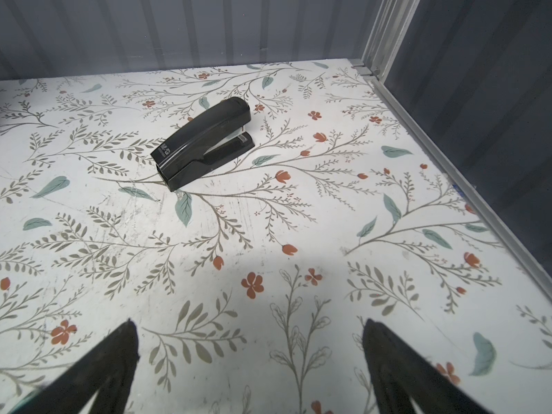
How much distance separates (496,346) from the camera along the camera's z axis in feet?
0.55

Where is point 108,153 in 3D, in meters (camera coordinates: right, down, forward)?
(-0.183, -0.054, 0.236)

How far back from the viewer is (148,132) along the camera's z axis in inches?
10.21

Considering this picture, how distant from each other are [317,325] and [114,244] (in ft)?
0.55

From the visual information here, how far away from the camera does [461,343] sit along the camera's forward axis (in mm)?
168

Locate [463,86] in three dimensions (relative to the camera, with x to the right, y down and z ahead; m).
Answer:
(0.224, -0.136, 0.298)

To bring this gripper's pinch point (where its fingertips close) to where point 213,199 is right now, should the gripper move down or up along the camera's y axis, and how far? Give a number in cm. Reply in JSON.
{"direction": "up", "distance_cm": 5.6}

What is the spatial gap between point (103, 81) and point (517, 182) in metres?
0.52

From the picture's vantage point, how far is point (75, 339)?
0.14 meters

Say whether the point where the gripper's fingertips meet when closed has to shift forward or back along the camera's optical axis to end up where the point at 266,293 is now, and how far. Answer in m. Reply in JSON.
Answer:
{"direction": "forward", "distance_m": 0.076}

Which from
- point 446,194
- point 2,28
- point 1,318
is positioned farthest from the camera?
point 2,28

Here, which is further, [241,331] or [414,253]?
[414,253]

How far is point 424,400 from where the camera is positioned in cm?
6.9

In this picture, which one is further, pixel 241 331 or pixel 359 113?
pixel 359 113

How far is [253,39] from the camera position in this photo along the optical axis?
1.210 ft

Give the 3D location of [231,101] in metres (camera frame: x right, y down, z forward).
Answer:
(-0.045, -0.096, 0.222)

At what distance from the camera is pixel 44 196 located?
19.8 cm

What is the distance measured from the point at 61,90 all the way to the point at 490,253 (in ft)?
1.70

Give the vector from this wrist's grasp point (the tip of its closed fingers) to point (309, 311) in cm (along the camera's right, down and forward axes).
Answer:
(3.1, 1.9, 7.3)

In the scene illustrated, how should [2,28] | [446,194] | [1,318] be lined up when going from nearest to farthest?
1. [1,318]
2. [446,194]
3. [2,28]

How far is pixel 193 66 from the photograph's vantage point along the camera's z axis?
0.37 m

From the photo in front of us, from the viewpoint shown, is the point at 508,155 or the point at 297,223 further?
the point at 508,155

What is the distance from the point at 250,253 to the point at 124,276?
0.317 ft

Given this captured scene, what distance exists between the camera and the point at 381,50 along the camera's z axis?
407 mm

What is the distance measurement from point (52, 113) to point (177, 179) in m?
0.21

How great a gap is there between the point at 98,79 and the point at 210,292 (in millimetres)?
351

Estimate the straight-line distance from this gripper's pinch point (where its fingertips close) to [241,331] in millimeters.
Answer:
69
